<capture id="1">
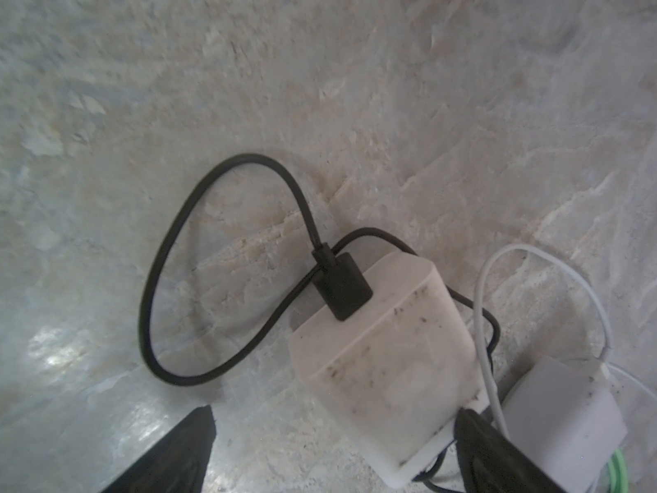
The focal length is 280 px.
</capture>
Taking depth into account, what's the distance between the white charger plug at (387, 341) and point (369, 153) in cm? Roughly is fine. 6 cm
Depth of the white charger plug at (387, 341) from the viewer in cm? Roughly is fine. 8 cm
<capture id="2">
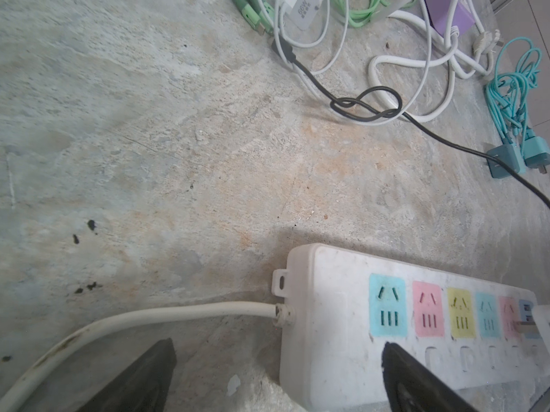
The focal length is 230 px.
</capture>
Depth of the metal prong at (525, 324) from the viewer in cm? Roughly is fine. 21 cm
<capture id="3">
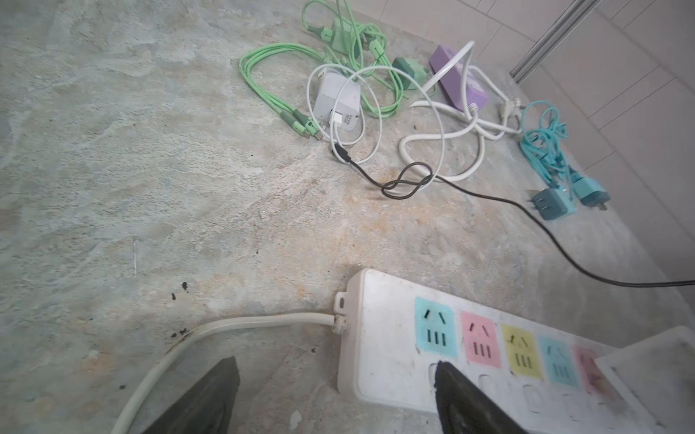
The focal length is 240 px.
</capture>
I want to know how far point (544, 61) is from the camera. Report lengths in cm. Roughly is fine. 65 cm
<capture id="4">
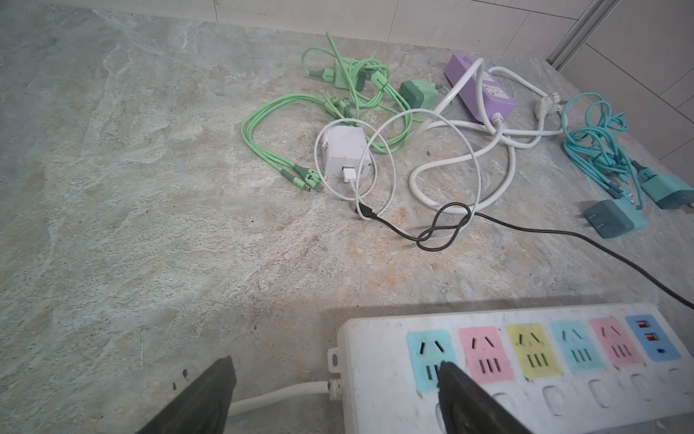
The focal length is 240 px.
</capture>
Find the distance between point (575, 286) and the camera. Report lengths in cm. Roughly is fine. 26 cm
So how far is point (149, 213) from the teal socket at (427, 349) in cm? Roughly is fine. 25 cm
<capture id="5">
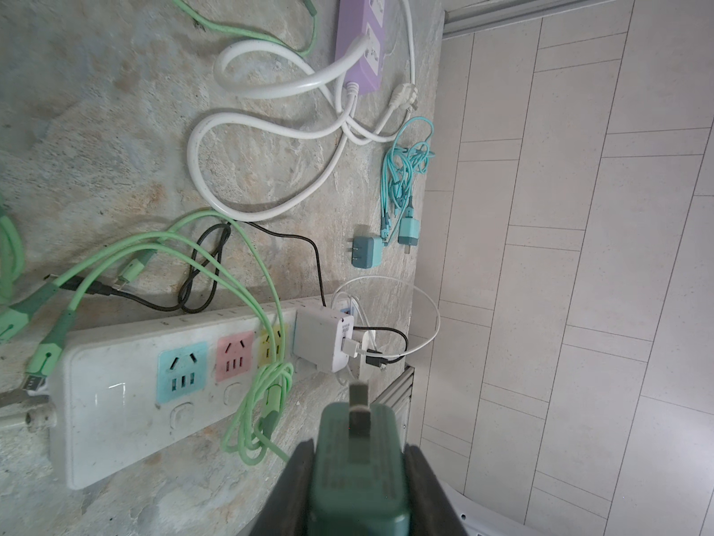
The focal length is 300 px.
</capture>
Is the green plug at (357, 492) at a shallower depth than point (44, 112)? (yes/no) Yes
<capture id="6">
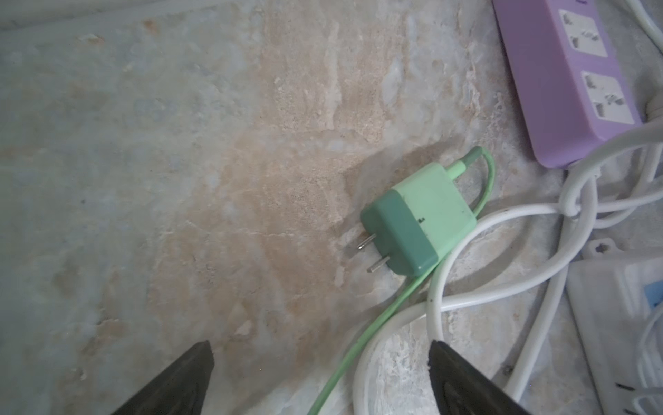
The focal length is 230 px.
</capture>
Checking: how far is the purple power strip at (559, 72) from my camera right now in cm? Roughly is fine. 16 cm
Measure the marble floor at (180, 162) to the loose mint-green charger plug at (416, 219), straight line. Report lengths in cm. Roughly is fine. 13 cm
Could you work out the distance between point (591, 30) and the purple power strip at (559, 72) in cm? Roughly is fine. 5 cm
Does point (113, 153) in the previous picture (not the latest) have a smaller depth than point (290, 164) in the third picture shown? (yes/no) Yes
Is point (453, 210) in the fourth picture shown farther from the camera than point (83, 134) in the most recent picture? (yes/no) Yes
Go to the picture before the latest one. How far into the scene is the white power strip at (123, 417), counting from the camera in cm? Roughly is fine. 17 cm
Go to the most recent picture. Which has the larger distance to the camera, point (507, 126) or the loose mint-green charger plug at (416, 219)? Point (507, 126)
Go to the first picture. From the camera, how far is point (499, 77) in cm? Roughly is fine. 12 cm
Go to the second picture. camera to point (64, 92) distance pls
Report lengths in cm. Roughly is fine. 12 cm
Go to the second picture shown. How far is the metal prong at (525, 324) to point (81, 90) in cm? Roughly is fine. 39 cm
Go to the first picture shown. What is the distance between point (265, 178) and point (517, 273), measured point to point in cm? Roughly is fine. 13 cm
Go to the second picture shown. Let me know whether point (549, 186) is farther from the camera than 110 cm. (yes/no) No
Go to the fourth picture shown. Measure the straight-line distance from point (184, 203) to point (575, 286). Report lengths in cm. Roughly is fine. 41 cm
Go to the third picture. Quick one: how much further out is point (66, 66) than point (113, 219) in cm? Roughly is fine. 4 cm
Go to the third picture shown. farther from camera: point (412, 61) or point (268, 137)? Point (412, 61)
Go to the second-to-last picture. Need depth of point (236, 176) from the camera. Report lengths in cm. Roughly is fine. 25 cm
